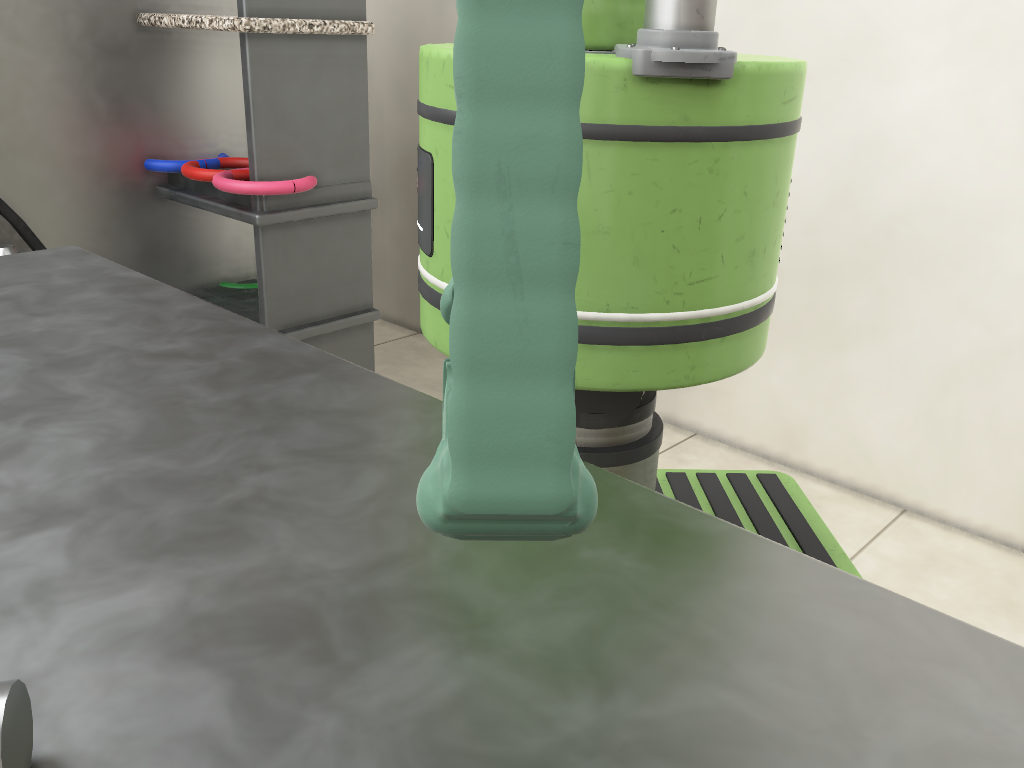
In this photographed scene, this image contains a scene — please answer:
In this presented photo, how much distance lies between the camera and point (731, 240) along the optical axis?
726 mm

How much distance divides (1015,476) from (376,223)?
2.26 metres

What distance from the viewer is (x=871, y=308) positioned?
2160mm

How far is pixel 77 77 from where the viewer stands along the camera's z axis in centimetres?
179.7

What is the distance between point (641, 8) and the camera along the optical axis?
0.74m

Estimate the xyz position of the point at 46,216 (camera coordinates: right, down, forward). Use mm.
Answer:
(-942, -339, 1828)

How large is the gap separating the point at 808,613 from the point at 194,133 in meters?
1.88

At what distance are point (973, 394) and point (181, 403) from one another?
1.87 meters

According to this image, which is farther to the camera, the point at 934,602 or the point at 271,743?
the point at 934,602

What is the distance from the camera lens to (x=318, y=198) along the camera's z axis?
1843 mm

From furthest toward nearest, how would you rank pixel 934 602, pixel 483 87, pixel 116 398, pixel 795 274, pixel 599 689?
pixel 795 274 > pixel 934 602 > pixel 116 398 > pixel 599 689 > pixel 483 87

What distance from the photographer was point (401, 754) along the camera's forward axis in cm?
37.7

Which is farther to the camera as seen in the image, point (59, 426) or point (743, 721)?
point (59, 426)

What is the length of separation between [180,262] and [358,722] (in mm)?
1863

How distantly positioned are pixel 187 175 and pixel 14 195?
1.069 ft

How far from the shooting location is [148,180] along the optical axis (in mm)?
1961

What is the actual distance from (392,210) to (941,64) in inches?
75.26

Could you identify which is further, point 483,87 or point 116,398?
point 116,398

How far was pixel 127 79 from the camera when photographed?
6.133 feet

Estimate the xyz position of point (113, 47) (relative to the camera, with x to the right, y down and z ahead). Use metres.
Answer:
(-0.809, -0.683, 1.832)

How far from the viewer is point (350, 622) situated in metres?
0.46

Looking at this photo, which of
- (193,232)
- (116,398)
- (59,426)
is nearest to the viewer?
(59,426)

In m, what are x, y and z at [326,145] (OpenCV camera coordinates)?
(-0.376, -0.483, 1.827)
